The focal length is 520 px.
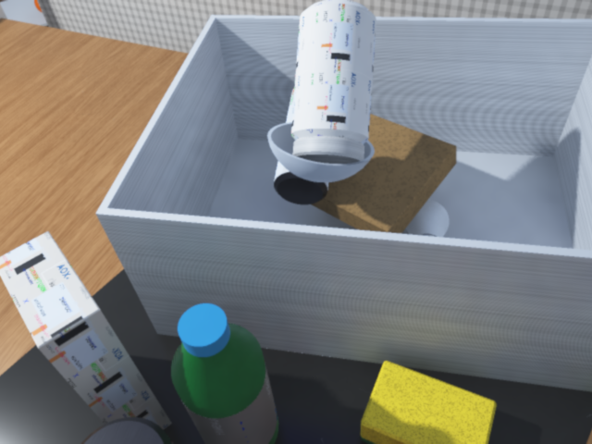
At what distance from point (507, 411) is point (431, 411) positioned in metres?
0.077

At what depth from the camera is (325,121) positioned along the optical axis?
16.39 inches

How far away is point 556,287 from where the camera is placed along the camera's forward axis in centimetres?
34.6

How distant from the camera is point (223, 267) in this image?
1.305 feet

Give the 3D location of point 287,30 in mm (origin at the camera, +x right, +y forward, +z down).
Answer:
(-10, 563, -206)

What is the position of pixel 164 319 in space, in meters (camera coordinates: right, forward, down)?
(-0.121, 0.477, 0.090)

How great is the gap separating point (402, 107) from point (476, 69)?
0.294 feet

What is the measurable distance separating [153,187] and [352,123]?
0.179 meters

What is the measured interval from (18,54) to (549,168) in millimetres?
856

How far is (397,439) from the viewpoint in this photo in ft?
1.275

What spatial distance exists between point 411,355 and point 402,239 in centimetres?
15.0

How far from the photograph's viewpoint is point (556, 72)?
1.794ft

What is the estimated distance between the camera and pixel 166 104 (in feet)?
1.517

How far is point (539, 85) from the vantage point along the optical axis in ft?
1.839

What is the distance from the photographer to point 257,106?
64.5cm

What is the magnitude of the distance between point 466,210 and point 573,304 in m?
0.231

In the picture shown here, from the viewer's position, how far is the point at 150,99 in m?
0.772

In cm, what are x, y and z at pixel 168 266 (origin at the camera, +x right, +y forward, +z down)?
(-10.1, 41.0, 3.5)
